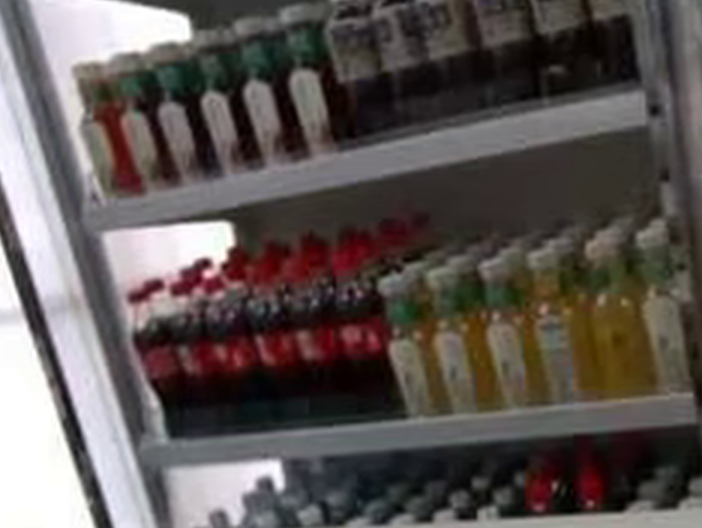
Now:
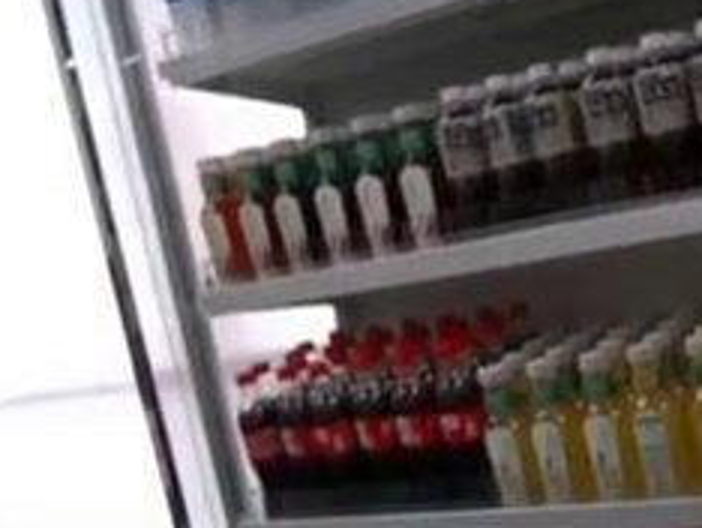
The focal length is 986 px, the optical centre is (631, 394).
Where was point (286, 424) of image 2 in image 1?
[183, 342]
